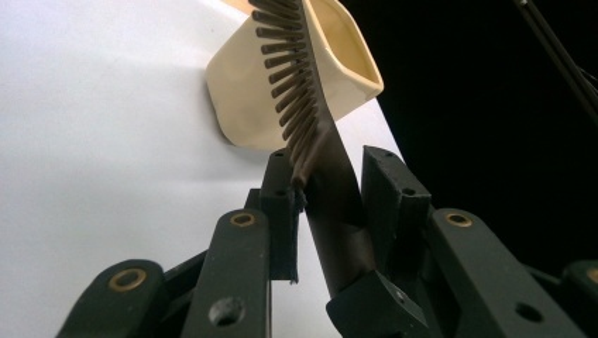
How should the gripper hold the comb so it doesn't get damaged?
Grip it firmly by the handle and avoid pressing on or bending the teeth.
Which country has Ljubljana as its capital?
Slovenia
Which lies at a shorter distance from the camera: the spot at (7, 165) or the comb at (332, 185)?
The comb at (332, 185).
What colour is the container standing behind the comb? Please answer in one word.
Cream
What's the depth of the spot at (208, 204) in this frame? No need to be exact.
8 inches.
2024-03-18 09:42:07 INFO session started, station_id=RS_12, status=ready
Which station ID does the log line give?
RS_12
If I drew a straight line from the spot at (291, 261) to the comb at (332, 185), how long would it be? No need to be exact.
1 inch.
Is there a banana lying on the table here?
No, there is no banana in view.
